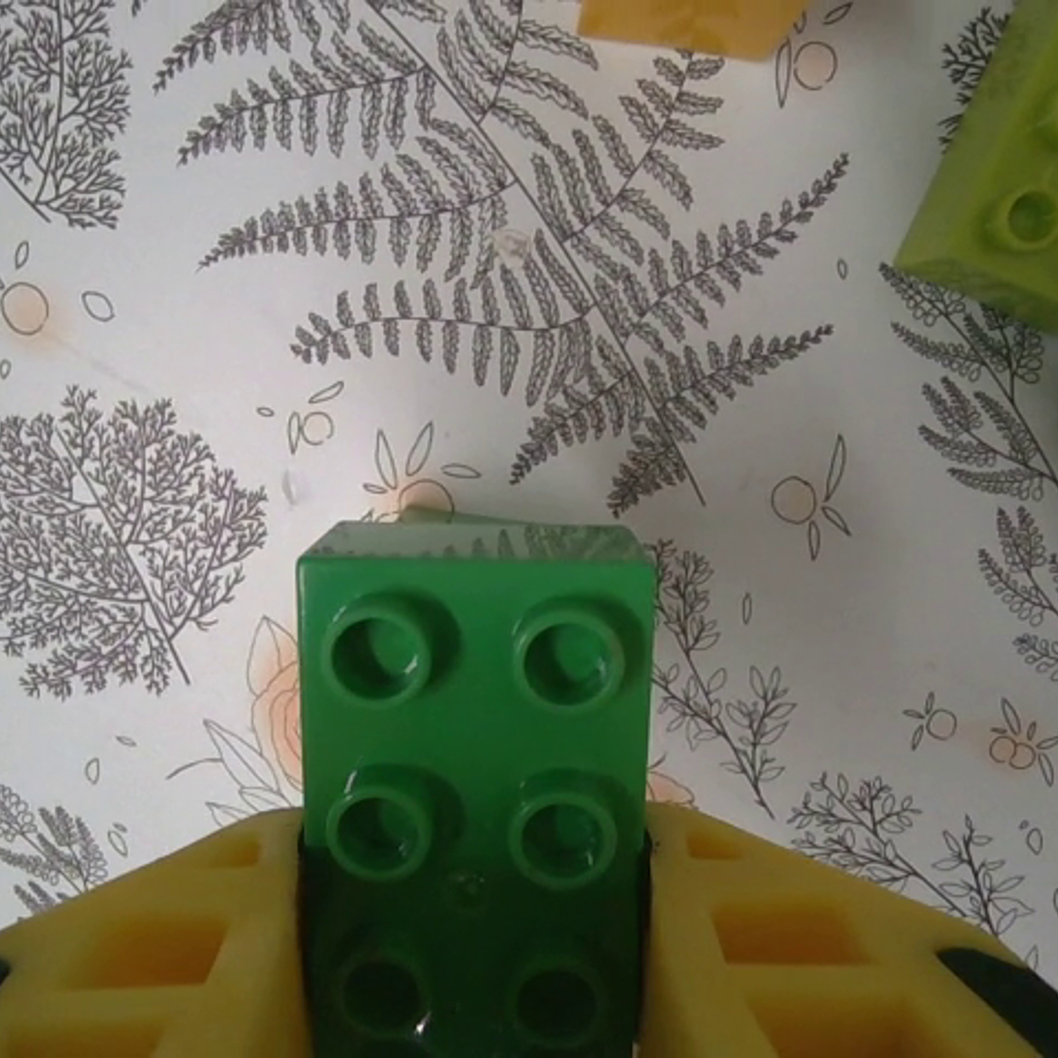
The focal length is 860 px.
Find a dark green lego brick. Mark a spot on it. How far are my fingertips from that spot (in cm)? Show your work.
Where the fingertips would meet: pixel (469, 856), depth ≈ 9.3 cm
Dark green lego brick: pixel (479, 651), depth ≈ 8.0 cm
Ahead = object depth - fingertip depth = 8.0 - 9.3 = -1.3 cm
Right of the fingertips ≈ 0.1 cm
Down from the fingertips ≈ -2.4 cm
Total distance = sqrt(ahead^2 + right^2 + down^2) = sqrt((-1.3)^2 + 0.1^2 + (-2.4)^2) = 2.7 cm
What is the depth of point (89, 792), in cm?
17.3
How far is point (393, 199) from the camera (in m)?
0.150
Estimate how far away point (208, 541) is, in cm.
16.2
